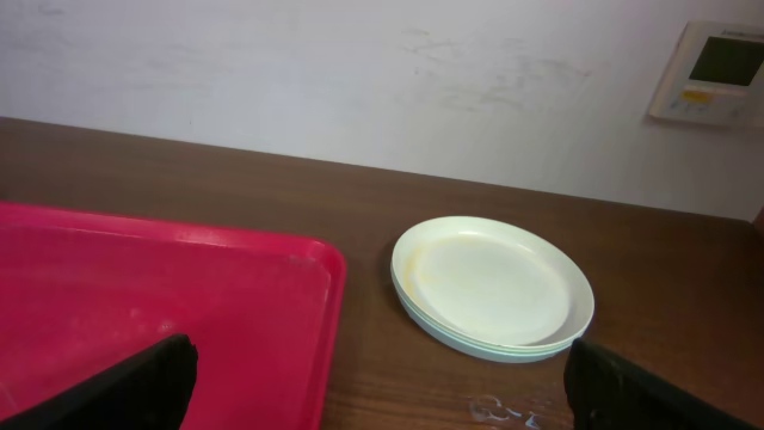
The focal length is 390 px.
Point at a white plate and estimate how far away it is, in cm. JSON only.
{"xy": [486, 278], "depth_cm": 39.3}
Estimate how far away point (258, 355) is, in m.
0.289
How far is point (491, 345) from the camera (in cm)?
30.2
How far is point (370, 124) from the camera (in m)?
0.603
